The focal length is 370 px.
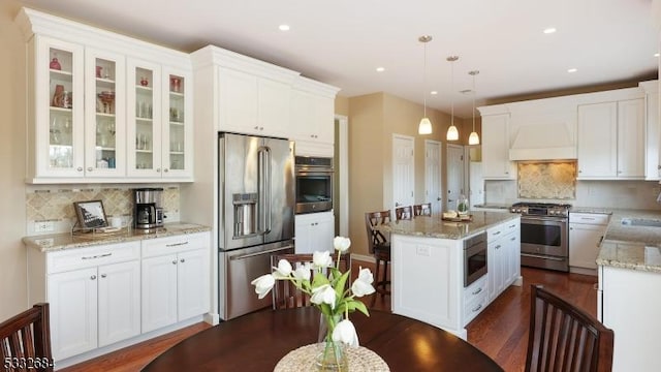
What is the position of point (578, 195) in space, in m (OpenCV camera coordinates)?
(3.85, 0.15, 5.72)

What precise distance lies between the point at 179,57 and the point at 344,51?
1.68 metres

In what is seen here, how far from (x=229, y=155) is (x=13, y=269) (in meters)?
1.86

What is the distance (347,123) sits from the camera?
616 cm

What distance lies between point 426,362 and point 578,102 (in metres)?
5.55

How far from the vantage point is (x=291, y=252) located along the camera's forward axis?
13.2ft

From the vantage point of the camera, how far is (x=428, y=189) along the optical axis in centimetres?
709

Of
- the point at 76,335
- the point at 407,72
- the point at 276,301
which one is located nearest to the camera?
the point at 276,301

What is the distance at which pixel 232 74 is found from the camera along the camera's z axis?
3549mm

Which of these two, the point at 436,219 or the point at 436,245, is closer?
the point at 436,245

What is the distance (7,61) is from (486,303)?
462cm

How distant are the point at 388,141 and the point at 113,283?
167 inches

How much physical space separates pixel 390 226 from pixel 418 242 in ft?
1.15

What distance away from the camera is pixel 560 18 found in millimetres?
3191

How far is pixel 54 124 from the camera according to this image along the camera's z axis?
2.86m

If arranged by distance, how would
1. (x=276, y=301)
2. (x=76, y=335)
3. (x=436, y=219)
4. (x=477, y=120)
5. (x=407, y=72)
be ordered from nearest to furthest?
(x=276, y=301) → (x=76, y=335) → (x=436, y=219) → (x=407, y=72) → (x=477, y=120)

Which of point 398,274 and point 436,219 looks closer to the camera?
point 398,274

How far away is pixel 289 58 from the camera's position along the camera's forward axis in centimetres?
420

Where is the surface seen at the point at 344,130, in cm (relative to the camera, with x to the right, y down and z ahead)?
(23, -91, 611)

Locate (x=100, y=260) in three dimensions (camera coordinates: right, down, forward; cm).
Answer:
(-173, 56, 278)

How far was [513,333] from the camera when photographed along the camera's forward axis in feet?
10.7

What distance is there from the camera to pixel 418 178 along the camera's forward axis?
675 centimetres

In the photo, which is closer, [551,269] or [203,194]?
[203,194]
